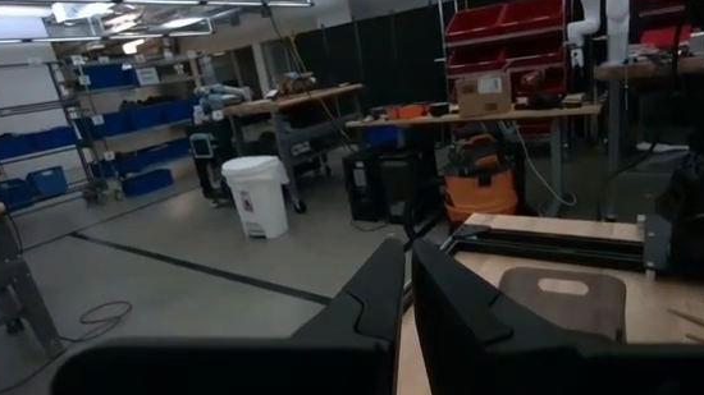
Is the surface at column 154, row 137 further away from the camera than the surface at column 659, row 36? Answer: yes
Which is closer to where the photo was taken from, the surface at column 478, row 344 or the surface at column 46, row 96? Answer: the surface at column 478, row 344
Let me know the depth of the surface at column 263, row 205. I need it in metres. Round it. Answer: 3.4 meters
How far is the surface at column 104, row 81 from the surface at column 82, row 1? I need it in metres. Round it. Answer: 1.1 meters
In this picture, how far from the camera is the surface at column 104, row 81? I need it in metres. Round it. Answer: 5.2 meters
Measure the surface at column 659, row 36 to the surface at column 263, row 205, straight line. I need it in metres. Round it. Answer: 3.0 meters
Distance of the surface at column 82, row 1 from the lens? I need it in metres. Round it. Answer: 5.3 meters
